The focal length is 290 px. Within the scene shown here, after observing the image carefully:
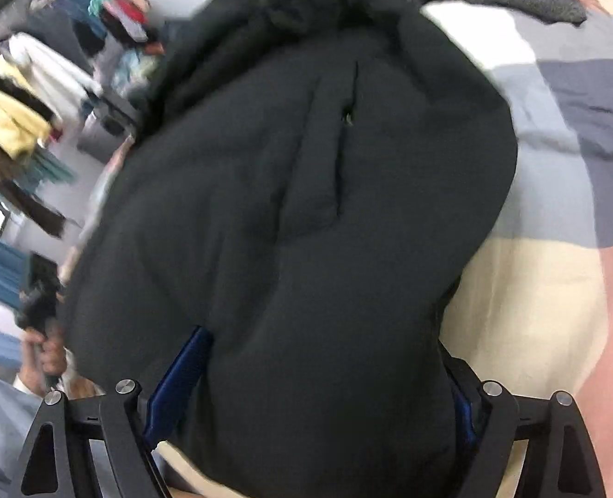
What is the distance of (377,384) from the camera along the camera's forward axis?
0.079 m

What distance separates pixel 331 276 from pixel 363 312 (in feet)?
0.055

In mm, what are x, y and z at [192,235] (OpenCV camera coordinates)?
(-56, -7, 132)

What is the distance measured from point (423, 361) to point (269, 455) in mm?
61

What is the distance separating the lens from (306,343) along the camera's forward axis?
89 millimetres

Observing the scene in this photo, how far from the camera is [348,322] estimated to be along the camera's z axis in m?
0.086

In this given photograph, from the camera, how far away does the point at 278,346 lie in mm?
92

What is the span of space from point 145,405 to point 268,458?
0.045 metres

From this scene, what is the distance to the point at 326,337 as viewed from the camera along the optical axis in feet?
0.286

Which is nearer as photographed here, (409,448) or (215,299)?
(409,448)

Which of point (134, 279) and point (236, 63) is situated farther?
point (236, 63)

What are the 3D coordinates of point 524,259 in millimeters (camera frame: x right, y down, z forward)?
(95, 4, 97)

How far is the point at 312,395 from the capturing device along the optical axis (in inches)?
3.24

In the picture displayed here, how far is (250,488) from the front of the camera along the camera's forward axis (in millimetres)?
79

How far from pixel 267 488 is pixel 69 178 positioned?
6.497ft

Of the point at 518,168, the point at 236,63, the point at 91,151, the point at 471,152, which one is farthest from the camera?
the point at 91,151

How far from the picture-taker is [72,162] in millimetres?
1636

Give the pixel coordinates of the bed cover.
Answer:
(560, 174)
